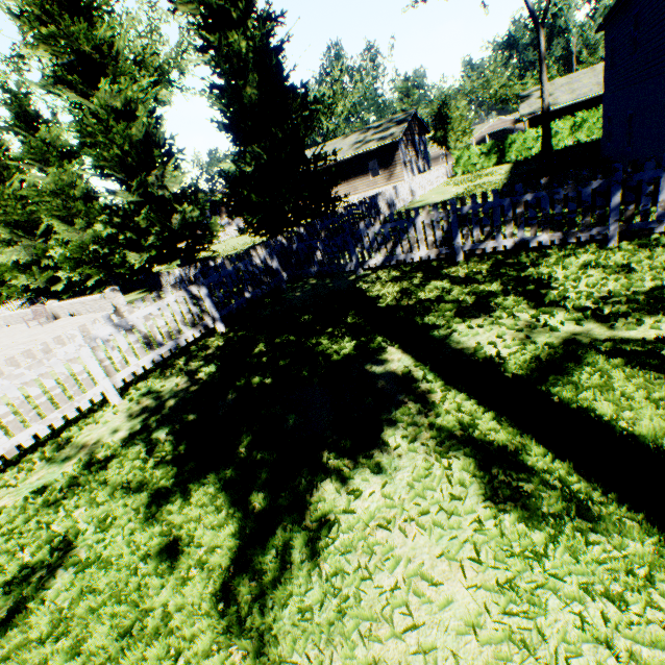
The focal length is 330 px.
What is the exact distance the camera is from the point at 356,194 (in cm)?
3217

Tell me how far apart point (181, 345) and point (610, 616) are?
23.3 feet

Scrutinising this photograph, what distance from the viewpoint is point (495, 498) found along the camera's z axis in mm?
2342

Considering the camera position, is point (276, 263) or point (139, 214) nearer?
point (276, 263)

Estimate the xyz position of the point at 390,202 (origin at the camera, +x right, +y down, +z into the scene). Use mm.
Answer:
(3089, -6910, 17691)

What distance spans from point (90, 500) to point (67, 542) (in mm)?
410

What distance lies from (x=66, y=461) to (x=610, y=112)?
26.9m

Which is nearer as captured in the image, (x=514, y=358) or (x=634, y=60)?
(x=514, y=358)

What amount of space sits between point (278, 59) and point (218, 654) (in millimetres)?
14407

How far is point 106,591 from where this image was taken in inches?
102

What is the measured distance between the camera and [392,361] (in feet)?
14.9

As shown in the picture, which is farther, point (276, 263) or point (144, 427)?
point (276, 263)

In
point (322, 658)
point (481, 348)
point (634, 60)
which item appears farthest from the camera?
point (634, 60)

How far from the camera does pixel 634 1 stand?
13.4 meters

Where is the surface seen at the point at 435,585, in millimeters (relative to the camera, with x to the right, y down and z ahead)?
(624, 1528, 2021)

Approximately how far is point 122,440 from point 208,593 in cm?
312

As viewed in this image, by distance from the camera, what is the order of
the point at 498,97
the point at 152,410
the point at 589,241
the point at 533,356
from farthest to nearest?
the point at 498,97 > the point at 589,241 > the point at 152,410 > the point at 533,356

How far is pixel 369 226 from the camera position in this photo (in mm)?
8324

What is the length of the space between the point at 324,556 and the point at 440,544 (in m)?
0.79

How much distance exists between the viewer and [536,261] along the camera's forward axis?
248 inches

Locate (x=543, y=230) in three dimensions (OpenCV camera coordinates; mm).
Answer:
(4108, -1983, 6474)

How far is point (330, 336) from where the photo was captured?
19.0 feet

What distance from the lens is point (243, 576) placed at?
2.40m
